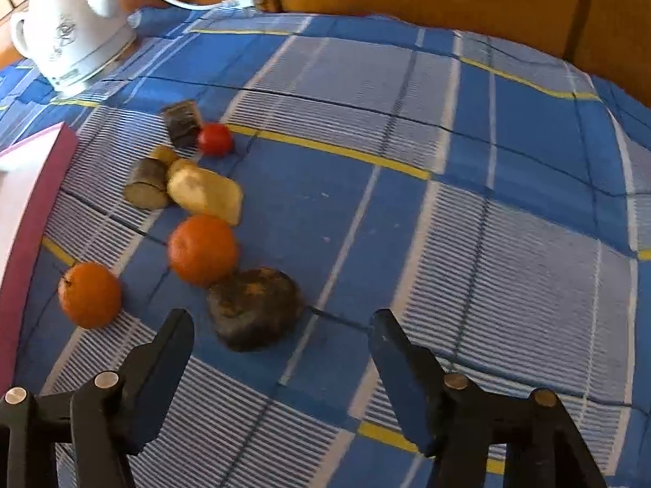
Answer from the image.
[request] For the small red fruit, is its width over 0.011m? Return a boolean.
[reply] True
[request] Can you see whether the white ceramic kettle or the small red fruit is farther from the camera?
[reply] The white ceramic kettle lies farther out.
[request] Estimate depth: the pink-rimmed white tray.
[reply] Roughly 0.269m.
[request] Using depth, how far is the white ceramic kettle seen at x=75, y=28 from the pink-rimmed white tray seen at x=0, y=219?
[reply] It's about 0.249m.
